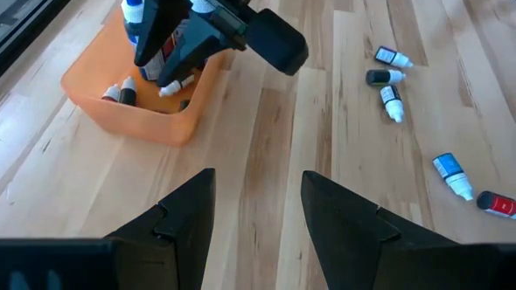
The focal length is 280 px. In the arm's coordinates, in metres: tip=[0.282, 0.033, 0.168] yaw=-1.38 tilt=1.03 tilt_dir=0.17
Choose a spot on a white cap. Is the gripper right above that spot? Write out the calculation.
White cap: pixel (458, 183)
Going straight down, the gripper lands at: (244, 280)
Error right in the picture ≈ 0.214 m
Error up in the picture ≈ 0.084 m
Picture right, in the arm's axes = (cos(yaw), sin(yaw)) = (cos(-1.38), sin(-1.38)) = (0.190, -0.982)
Picture up, in the arm's axes = (-sin(yaw), cos(yaw)) = (0.982, 0.190)
Move = error right × picture right + error up × picture up = 0.214 × (0.190, -0.982) + 0.084 × (0.982, 0.190) = (0.123, -0.194) m
Goal = tip + move = (0.282, 0.033) + (0.123, -0.194) = (0.405, -0.161) m
Distance to move = √(0.123² + (-0.194)²) = 0.230 m
Lined up (within 0.02 m)? 0.230 ≥ 0.02, so no
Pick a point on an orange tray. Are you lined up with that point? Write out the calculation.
Orange tray: pixel (153, 122)
Going straight down, the gripper lands at: (244, 280)
Error right in the picture ≈ -0.087 m
Error up in the picture ≈ 0.122 m
Picture right, in the arm's axes = (cos(yaw), sin(yaw)) = (cos(-1.38), sin(-1.38)) = (0.190, -0.982)
Picture up, in the arm's axes = (-sin(yaw), cos(yaw)) = (0.982, 0.190)
Move = error right × picture right + error up × picture up = -0.087 × (0.190, -0.982) + 0.122 × (0.982, 0.190) = (0.103, 0.109) m
Goal = tip + move = (0.282, 0.033) + (0.103, 0.109) = (0.385, 0.142) m
Distance to move = √(0.103² + 0.109²) = 0.150 m
Lined up (within 0.02 m)? 0.150 ≥ 0.02, so no
